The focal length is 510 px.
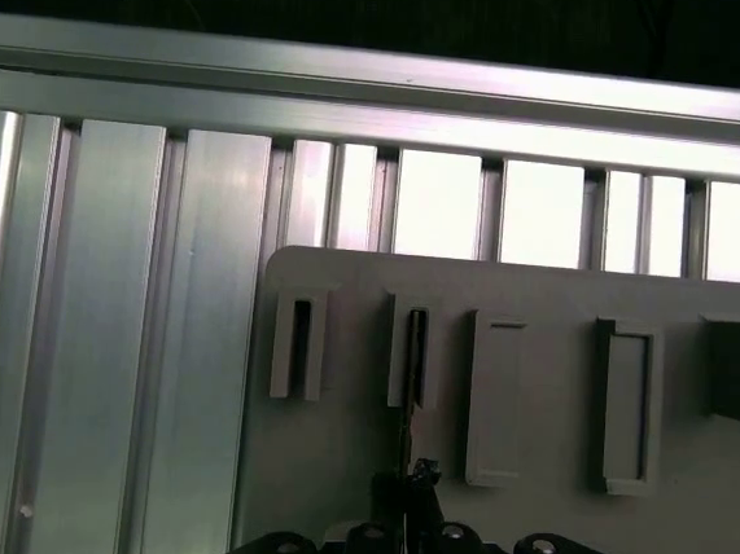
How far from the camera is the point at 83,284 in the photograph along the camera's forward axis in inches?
7.24

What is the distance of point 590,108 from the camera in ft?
0.64

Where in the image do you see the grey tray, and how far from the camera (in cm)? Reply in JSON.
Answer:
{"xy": [341, 465], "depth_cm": 17.9}

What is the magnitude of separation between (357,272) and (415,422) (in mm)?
57

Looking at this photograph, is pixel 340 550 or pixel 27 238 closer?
pixel 340 550

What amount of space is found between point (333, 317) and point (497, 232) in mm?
69

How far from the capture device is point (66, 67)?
18.9 cm

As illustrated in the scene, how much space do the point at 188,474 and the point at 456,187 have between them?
143 mm

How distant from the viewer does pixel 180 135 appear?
19.1 cm

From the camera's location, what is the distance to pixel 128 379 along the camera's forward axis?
183 millimetres

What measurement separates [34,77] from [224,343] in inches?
4.83

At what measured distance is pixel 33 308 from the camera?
0.18 metres

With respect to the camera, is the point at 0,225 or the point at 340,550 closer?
the point at 340,550

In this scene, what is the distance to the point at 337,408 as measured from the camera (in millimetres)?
180

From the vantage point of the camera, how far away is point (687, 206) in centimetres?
19.7

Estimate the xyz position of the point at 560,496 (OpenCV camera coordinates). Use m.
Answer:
(0.068, 0.078, 0.181)

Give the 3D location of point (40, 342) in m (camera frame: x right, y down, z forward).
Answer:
(-0.119, 0.024, 0.183)
